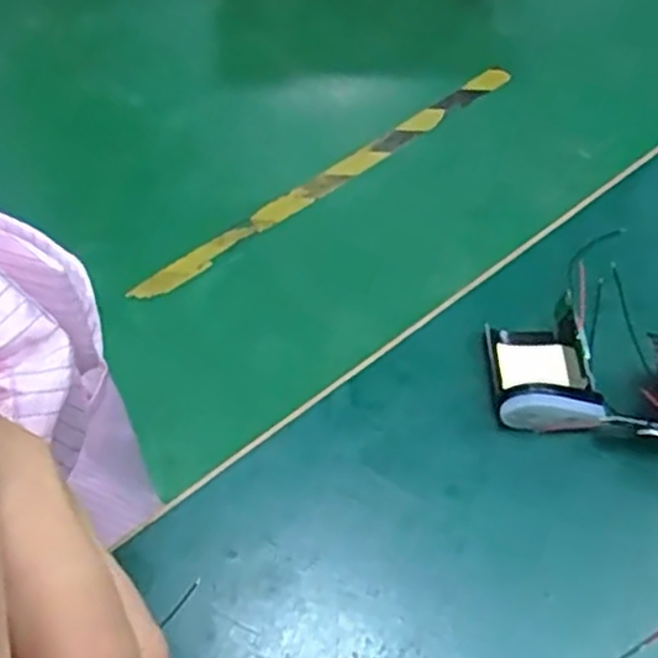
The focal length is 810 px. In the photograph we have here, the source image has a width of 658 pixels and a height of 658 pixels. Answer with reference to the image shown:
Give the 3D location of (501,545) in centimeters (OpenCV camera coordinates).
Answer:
(5.7, 7.1, 28.6)

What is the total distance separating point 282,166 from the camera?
136.2 cm

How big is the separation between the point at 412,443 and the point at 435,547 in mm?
36

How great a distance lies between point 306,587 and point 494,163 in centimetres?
113.6

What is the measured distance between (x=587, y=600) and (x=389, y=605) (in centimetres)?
6.3

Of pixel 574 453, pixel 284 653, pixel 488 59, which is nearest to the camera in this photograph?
pixel 284 653

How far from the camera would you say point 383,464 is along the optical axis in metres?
0.30

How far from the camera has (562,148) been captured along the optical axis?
1.31 meters

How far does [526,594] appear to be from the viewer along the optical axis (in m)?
0.28

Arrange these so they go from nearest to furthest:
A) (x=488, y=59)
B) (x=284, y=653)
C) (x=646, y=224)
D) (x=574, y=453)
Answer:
(x=284, y=653) → (x=574, y=453) → (x=646, y=224) → (x=488, y=59)

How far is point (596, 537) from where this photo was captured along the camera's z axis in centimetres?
28.8

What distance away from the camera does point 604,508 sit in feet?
0.96

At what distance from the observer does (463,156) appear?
133.3 centimetres

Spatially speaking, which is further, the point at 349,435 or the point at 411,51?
the point at 411,51

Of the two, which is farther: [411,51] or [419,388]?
[411,51]

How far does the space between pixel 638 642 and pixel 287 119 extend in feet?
4.07

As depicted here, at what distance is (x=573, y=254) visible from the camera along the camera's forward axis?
0.34 metres

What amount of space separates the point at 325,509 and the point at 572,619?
0.09 metres

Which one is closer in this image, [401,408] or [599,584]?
[599,584]

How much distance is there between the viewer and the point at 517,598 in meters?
0.28

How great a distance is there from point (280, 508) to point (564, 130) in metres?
1.16

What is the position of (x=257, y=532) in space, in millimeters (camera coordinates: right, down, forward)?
(-25, 69, 286)

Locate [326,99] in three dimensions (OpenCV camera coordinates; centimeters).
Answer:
(-0.5, -41.6, 143.4)
